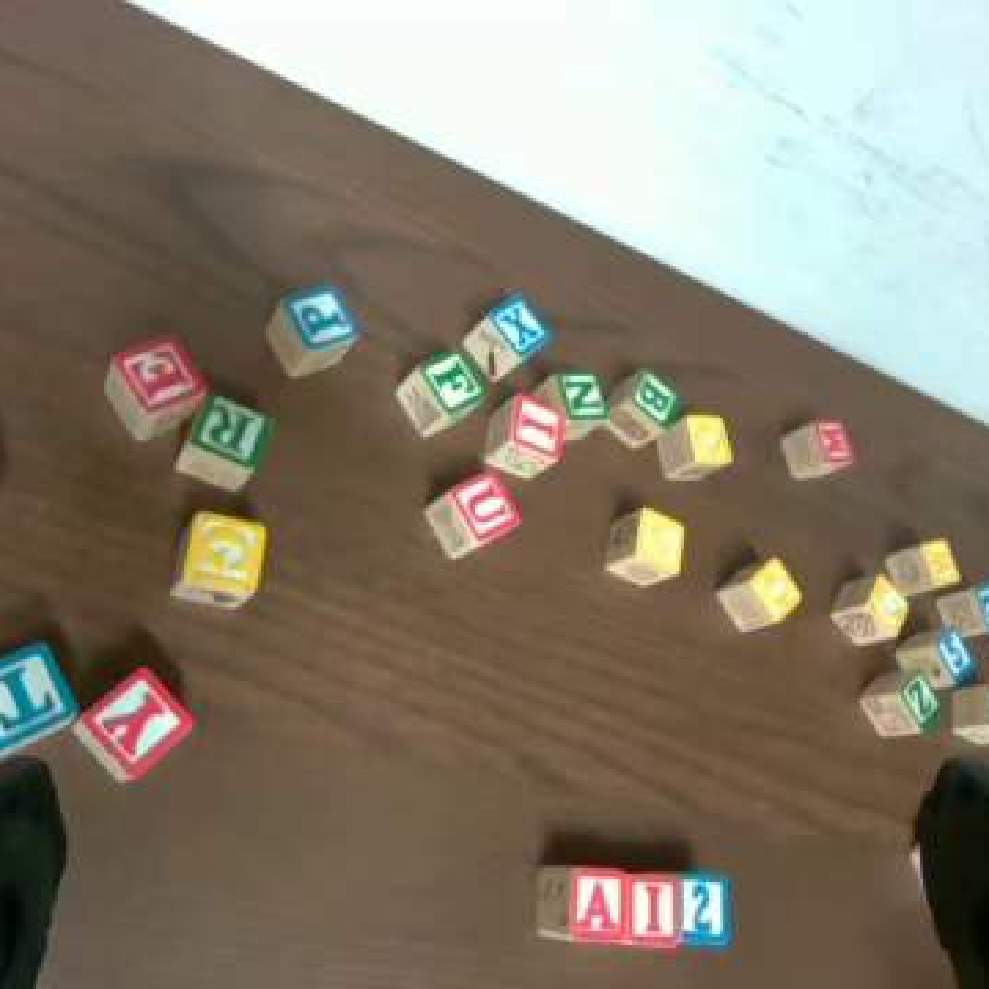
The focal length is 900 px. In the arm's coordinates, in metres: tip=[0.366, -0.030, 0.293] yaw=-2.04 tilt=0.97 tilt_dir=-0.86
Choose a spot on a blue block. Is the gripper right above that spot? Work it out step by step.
Blue block: at (17, 690)
Where the gripper would land: (91, 855)
Error right in the image ~ -0.037 m
Error up in the image ~ 0.054 m
Image right, in the arm's axes = (cos(yaw), sin(yaw)) = (cos(-2.04), sin(-2.04)) = (-0.452, -0.892)
Image up, in the arm's axes = (-sin(yaw), cos(yaw)) = (0.892, -0.452)
Move = error right * image right + error up * image up = -0.037 * (-0.452, -0.892) + 0.054 * (0.892, -0.452) = (0.065, 0.009) m
Goal = tip + move = (0.366, -0.030) + (0.065, 0.009) = (0.431, -0.021) m
Distance to move = sqrt(0.065**2 + 0.009**2) = 0.066 m
Lined up (within 0.02 m)? 0.066 >= 0.02, so no
